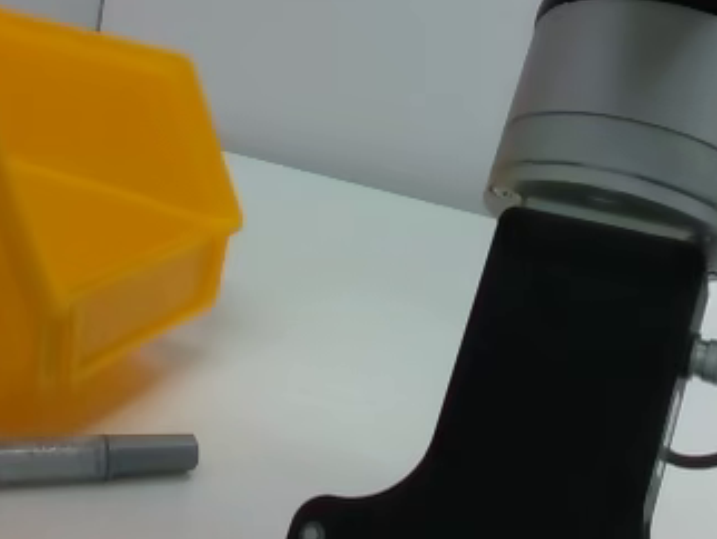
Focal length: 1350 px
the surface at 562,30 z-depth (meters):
0.241
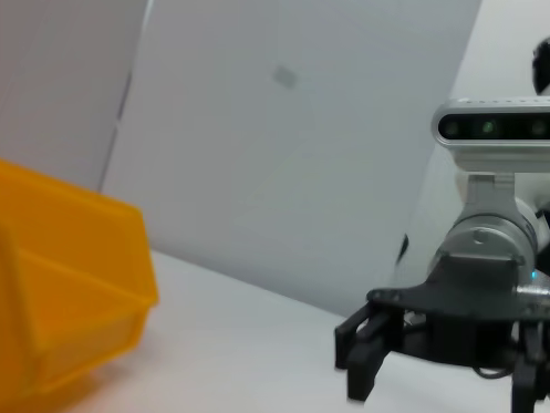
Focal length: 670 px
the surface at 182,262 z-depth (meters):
0.853
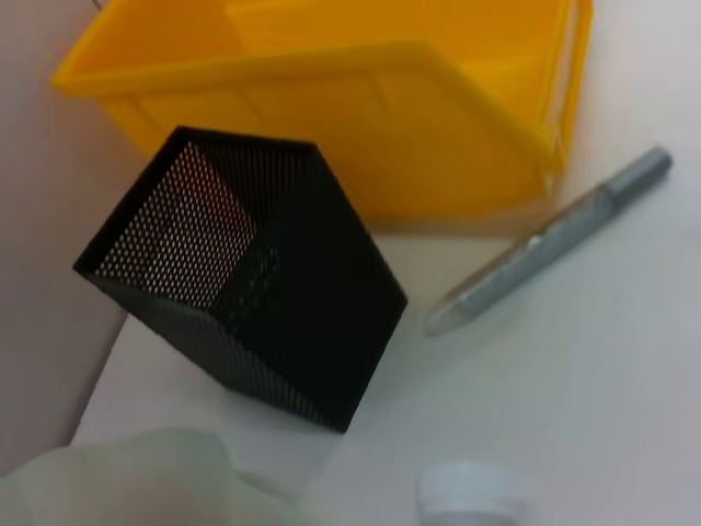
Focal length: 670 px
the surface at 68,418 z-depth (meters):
0.348
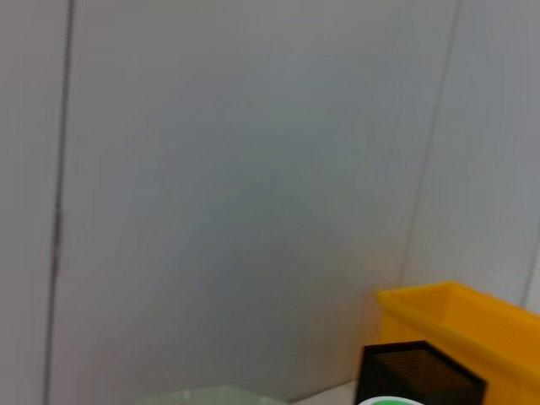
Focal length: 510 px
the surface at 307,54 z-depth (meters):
0.434
